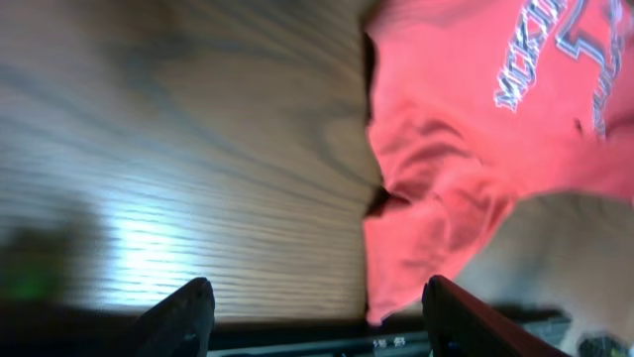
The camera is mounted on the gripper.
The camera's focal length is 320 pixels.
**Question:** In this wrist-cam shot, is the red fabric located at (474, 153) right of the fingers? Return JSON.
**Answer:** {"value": true}

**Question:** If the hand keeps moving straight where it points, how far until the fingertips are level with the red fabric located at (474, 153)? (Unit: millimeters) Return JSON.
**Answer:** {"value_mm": 225}

